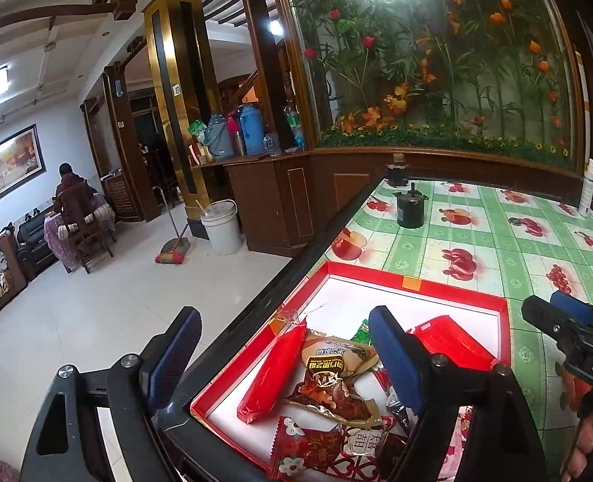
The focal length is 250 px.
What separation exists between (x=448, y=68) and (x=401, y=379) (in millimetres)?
1502

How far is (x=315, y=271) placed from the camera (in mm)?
337

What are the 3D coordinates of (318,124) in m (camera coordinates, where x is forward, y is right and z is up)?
(1.466, 0.148, 0.742)

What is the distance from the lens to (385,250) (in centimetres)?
41.0

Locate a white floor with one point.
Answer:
(269, 273)

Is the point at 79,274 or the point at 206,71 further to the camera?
the point at 79,274

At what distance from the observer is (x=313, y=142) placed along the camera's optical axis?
1.502 metres

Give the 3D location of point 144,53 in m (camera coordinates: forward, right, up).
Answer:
(2.184, -2.019, 2.570)

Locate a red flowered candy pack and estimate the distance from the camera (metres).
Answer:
[313, 449], 0.129 metres

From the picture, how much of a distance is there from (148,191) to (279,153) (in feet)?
8.540

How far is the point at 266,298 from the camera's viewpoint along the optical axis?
33.7 centimetres

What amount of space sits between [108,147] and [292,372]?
491.4cm

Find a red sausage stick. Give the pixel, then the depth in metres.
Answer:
(274, 374), 0.183 metres

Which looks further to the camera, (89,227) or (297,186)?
(89,227)

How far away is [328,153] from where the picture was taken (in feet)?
4.719

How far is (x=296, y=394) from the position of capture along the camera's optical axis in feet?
0.604

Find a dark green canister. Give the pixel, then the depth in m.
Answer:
(410, 208), 0.439 m

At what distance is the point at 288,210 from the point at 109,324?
1.544 metres

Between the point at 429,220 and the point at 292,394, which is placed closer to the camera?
the point at 292,394

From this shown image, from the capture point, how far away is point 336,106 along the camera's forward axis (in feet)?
4.530

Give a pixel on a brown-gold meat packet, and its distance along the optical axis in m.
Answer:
(337, 376), 0.173 m

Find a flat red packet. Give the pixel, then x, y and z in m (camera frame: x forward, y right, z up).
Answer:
(454, 340), at (0.205, 0.165, -0.102)

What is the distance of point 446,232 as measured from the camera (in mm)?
423
